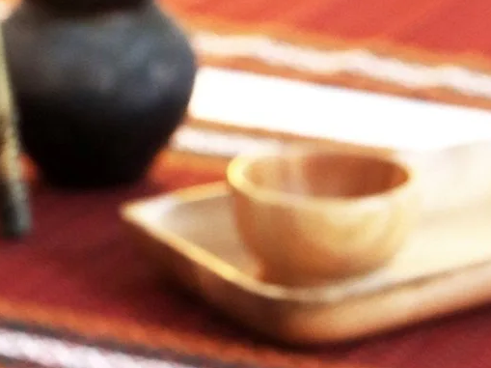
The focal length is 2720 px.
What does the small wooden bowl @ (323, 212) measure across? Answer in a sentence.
That'd be about 3 in.
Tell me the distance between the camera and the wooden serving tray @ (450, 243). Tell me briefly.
Approximately 48 in.
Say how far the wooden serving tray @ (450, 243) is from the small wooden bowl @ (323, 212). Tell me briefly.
~5 in
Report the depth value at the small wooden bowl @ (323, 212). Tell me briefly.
44 in, roughly.
